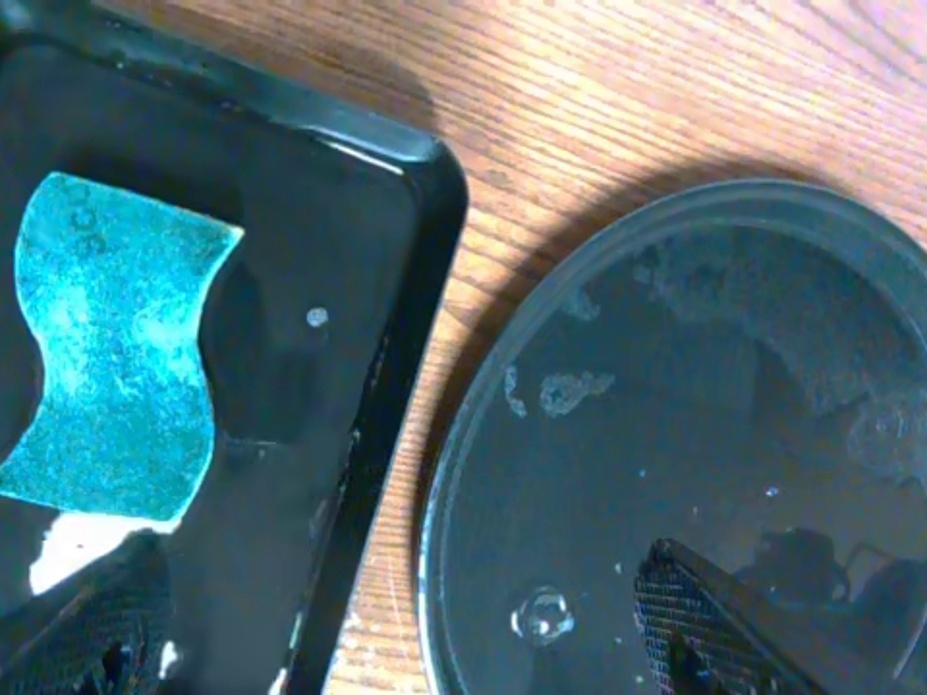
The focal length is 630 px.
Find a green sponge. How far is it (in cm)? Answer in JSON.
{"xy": [118, 257], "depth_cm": 21.5}
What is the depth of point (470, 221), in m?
0.284
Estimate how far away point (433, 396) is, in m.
0.286
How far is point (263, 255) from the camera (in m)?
0.256
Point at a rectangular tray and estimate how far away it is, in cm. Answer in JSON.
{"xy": [45, 87], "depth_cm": 23.1}
